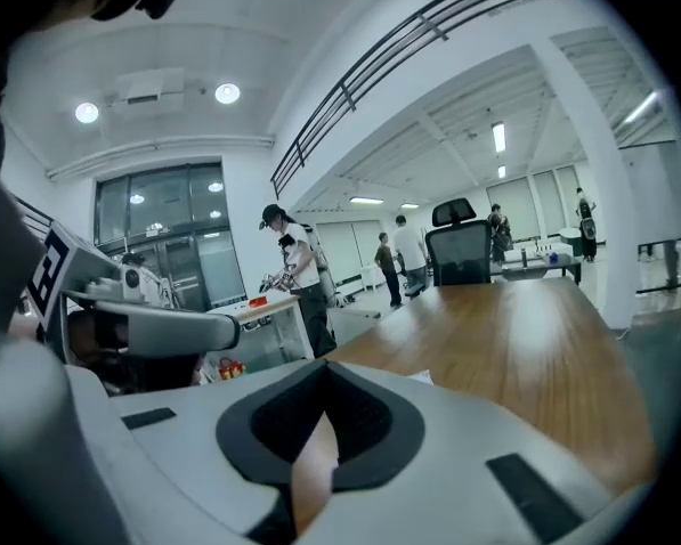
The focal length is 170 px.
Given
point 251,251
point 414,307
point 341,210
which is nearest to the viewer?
point 414,307

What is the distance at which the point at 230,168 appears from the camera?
140.09 inches

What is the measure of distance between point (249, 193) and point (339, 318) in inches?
148.63

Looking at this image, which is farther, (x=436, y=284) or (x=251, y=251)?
(x=251, y=251)

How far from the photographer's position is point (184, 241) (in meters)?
3.114

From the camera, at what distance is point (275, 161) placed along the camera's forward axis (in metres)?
3.943

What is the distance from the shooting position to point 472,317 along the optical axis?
1.288 feet

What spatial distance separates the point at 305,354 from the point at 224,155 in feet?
16.417

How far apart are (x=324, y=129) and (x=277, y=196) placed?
229.2 cm

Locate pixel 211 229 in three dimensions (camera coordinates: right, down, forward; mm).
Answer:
(-3096, -1058, 3498)

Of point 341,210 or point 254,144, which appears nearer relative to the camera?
point 254,144

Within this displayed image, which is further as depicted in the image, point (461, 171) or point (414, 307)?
point (461, 171)

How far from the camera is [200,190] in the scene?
3.311 metres

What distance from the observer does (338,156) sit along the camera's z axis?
85.08 inches

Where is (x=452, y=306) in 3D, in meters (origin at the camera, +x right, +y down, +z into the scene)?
(0.368, 0.108, 0.509)

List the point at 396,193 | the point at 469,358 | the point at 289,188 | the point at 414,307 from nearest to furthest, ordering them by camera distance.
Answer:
1. the point at 469,358
2. the point at 414,307
3. the point at 289,188
4. the point at 396,193

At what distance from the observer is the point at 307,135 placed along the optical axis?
2672mm

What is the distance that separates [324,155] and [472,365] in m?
2.916

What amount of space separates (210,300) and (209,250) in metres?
1.201

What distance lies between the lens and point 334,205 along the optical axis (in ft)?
15.820

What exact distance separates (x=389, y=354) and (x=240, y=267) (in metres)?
4.233

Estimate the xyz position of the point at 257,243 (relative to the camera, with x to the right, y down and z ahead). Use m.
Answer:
(-2.057, -0.733, 3.977)

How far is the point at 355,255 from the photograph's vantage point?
5954mm
